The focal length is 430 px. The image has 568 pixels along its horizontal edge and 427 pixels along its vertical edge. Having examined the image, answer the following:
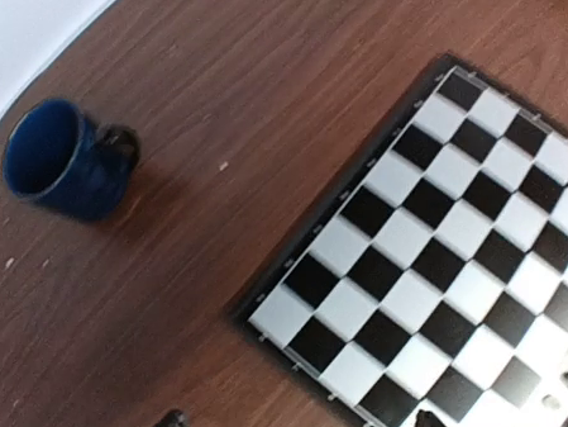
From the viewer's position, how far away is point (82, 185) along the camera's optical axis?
0.31 metres

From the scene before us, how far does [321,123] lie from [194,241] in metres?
0.14

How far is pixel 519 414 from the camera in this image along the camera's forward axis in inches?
9.27

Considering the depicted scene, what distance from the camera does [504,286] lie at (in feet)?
0.86

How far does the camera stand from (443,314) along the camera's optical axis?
0.27m

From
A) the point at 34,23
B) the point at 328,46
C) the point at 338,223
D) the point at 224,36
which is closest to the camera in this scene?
the point at 338,223

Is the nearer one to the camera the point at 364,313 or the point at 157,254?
the point at 364,313

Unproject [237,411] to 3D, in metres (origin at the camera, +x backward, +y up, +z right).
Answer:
(-0.294, -0.147, -0.036)

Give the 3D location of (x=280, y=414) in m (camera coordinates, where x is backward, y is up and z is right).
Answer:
(-0.287, -0.146, -0.003)

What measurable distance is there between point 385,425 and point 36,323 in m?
0.32

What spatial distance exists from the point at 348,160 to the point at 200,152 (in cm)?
12.8

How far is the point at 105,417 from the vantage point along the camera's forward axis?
31.2 cm

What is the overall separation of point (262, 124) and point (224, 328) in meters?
0.17

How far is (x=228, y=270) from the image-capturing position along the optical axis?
327mm

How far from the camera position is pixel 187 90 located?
386 millimetres

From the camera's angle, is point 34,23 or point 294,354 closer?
point 294,354

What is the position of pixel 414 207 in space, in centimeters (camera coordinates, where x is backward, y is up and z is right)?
(-29.3, 0.4, 9.2)

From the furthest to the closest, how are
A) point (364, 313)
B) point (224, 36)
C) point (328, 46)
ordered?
point (224, 36)
point (328, 46)
point (364, 313)

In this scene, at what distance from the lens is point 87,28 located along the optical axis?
45.3 centimetres

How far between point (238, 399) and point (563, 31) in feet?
1.44

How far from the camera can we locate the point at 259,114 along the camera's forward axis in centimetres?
36.1

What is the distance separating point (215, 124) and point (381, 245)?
0.18 m

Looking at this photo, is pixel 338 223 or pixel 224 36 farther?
pixel 224 36
